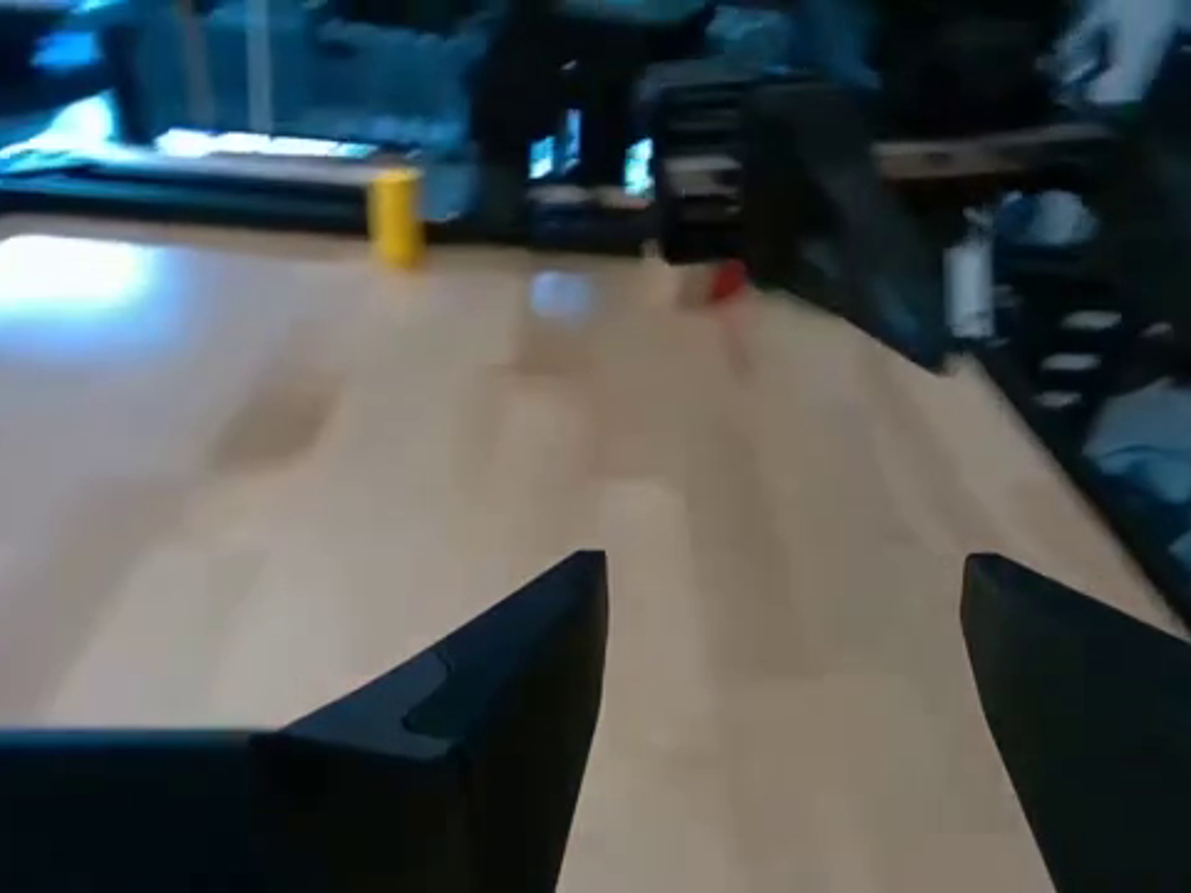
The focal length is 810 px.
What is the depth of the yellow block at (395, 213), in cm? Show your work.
Physical size ≈ 6.5 cm
Opposite edges: (395, 169), (395, 264)
Apparent size = 264 - 169 = 95 px
Depth = focal length × physical size / apparent size = 810 × 6.5 / 95 = 55.4 cm
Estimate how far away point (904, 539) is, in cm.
39.9
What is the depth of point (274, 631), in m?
0.306
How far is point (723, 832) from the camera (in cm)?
26.3
